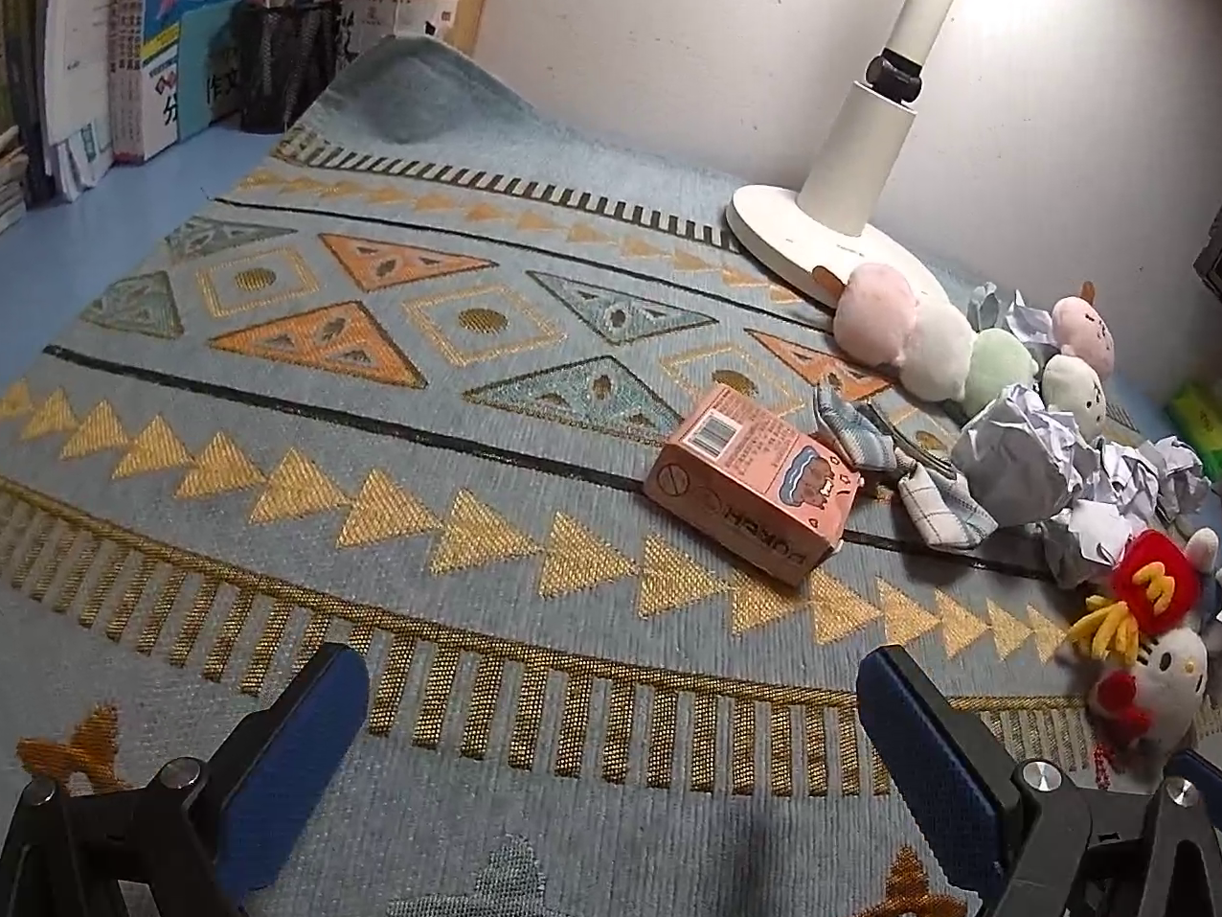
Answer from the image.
<question>If the orange card box at (759, 485) were slid to the white desk lamp at (807, 230), which way would it move in the image, down or up?</question>
<answer>up</answer>
<question>With the gripper camera view in mind, would the orange card box at (759, 485) be wider than 40 millimeters? Reply YES or NO.</question>
<answer>YES</answer>
<question>what sideways direction should the white desk lamp at (807, 230) move in to be centred in the image horizontally?</question>
<answer>left</answer>
<question>Against the orange card box at (759, 485), is the white desk lamp at (807, 230) nearer to or farther from the camera? Reply closer or farther.</question>
<answer>farther</answer>
